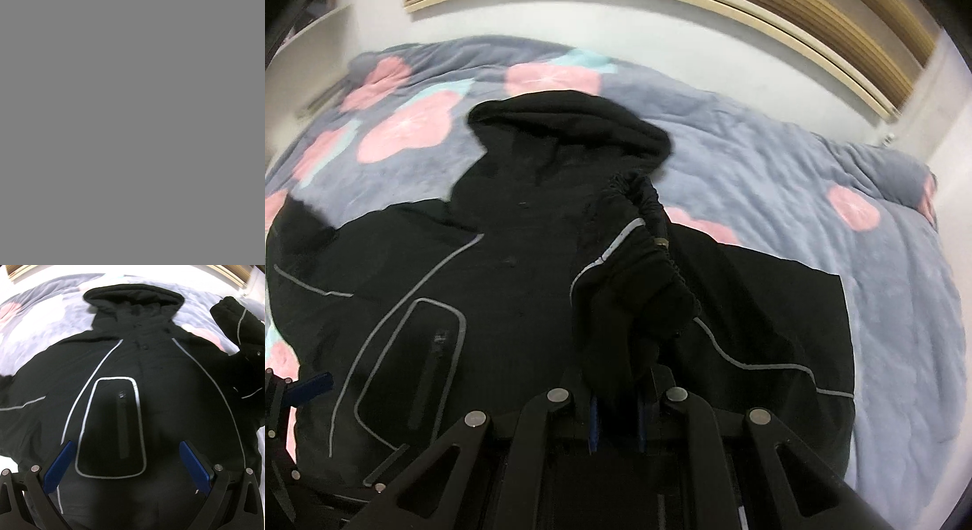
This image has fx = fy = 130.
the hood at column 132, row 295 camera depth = 26 centimeters
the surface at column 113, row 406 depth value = 19 centimeters
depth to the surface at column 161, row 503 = 14 centimeters
